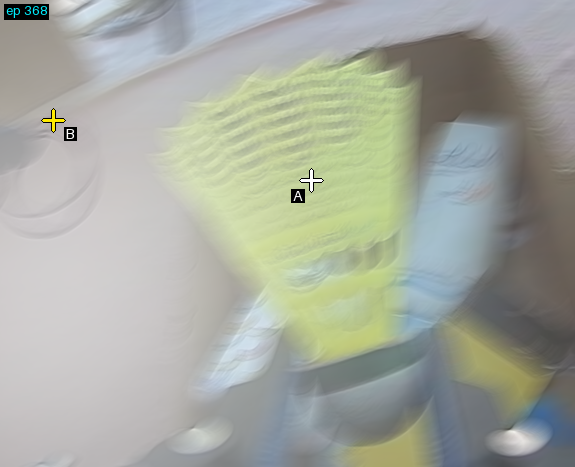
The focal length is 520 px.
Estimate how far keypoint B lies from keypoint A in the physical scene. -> ~0.489 m
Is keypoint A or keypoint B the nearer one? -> keypoint A
